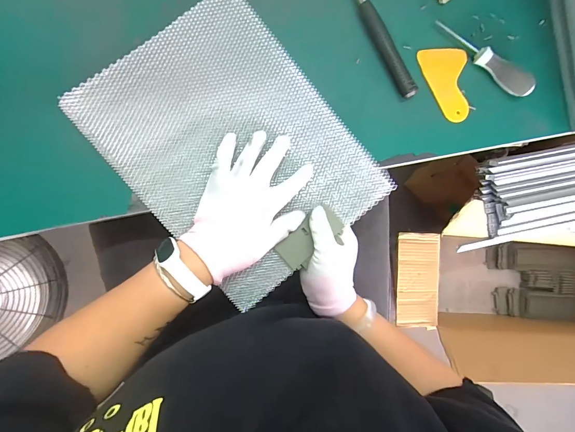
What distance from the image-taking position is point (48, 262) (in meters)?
0.90

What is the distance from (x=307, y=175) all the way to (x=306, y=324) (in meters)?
0.18

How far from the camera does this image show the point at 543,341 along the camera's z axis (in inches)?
39.31

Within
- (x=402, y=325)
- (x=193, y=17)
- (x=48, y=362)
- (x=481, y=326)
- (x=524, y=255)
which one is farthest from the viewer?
(x=481, y=326)

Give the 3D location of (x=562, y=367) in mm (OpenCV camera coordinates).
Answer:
(830, 456, 941)

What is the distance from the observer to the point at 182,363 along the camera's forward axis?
0.814 ft

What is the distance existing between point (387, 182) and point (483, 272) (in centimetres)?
83.8

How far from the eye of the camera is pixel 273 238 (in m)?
0.36

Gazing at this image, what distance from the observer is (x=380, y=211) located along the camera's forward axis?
0.56 metres

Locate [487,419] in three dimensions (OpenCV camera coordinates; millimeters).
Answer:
(173, 176, 271)

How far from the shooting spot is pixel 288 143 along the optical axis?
393 millimetres

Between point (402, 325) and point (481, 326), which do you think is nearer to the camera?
point (402, 325)

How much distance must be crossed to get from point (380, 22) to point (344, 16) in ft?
0.15

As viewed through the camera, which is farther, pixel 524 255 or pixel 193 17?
pixel 524 255

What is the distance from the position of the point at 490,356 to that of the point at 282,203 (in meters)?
1.15

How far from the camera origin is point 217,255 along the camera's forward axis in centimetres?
33.2

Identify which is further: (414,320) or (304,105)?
(414,320)

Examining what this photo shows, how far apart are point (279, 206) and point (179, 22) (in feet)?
0.84

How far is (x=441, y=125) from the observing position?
1.396 feet

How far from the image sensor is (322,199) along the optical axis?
397mm

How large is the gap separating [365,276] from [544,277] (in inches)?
32.33

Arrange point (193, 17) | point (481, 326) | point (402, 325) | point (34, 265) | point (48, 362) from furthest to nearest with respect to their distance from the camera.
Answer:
point (481, 326) > point (34, 265) > point (402, 325) > point (193, 17) > point (48, 362)

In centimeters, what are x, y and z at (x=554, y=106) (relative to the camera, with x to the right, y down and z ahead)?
(37.8, -15.5, 44.2)
